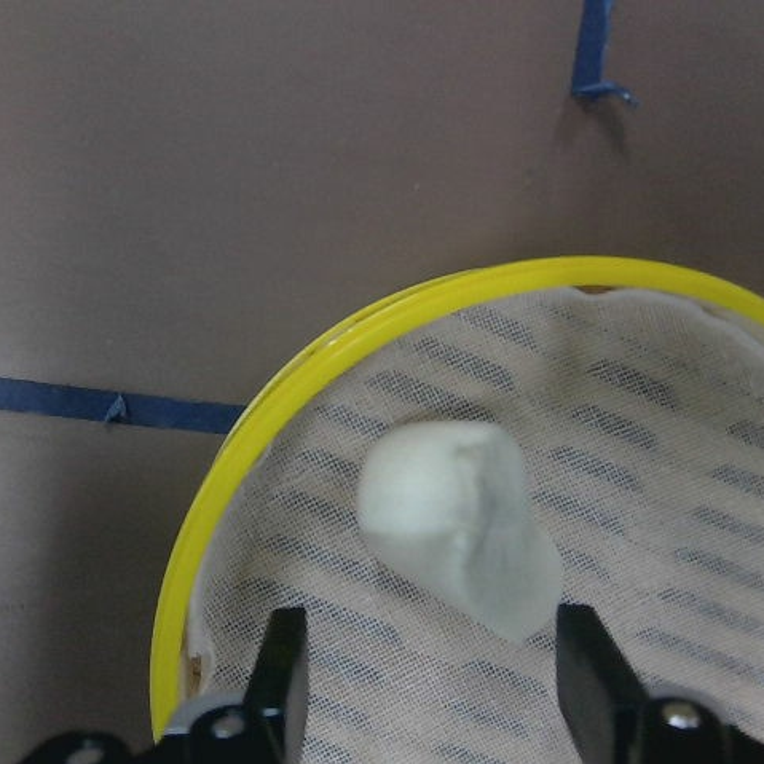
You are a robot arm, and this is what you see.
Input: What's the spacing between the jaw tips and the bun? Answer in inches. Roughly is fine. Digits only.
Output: 2
